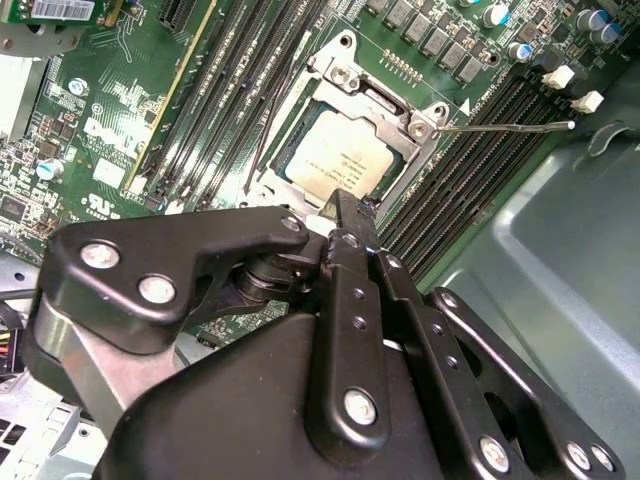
Quick check: how far is the point at (155, 213) from the point at (487, 172) (inches)?
6.9 in
Need to know the nearer one: the point at (340, 312) or the point at (372, 122).
the point at (340, 312)
Work out how far the socket seen at (261, 151) is from the point at (151, 91). I need it in inches.
2.3 in
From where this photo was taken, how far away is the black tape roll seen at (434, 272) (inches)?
I can't tell, because I don't see any black tape roll.
